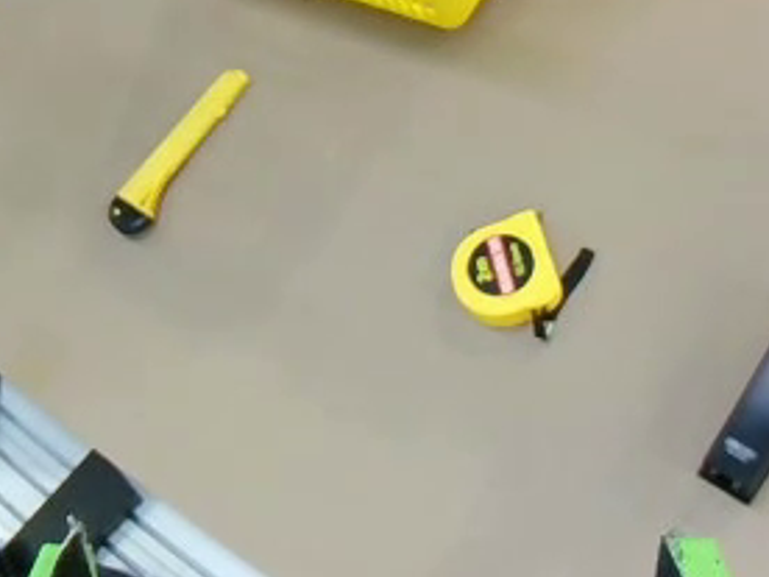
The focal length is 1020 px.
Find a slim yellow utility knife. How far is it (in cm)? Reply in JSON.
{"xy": [135, 204], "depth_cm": 70.7}
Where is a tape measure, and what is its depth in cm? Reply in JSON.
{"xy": [508, 274], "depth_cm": 56.3}
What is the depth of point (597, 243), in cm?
58.7
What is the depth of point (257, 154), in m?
0.74
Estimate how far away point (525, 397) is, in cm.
56.6
